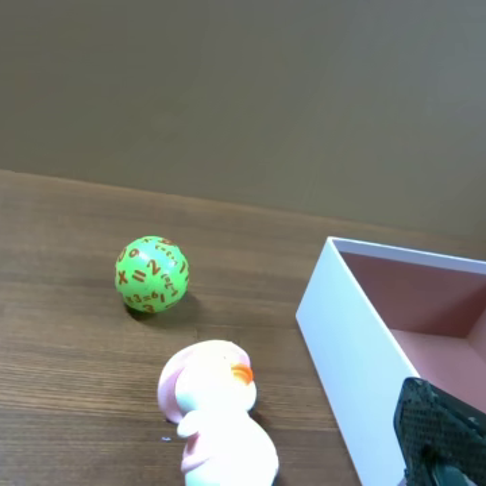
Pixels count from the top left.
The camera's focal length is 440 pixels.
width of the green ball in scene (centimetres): 6
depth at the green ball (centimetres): 35
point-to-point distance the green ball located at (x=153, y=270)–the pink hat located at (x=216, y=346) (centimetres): 9
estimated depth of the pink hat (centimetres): 30
